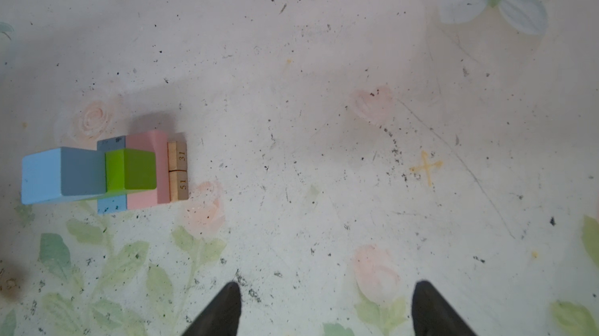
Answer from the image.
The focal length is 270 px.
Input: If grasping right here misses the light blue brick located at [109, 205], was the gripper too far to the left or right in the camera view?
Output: right
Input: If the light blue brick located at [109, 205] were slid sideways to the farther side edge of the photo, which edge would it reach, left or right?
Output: right
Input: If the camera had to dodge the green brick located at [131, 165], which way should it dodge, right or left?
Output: right
